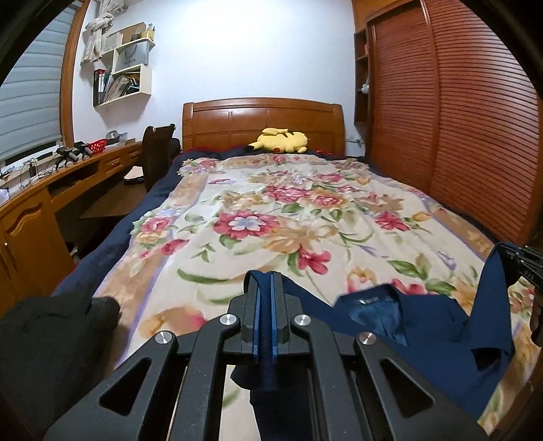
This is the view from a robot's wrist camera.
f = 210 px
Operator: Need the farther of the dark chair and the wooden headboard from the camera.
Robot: wooden headboard
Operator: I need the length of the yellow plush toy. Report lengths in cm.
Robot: 39
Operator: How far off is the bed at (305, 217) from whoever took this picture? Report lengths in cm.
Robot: 69
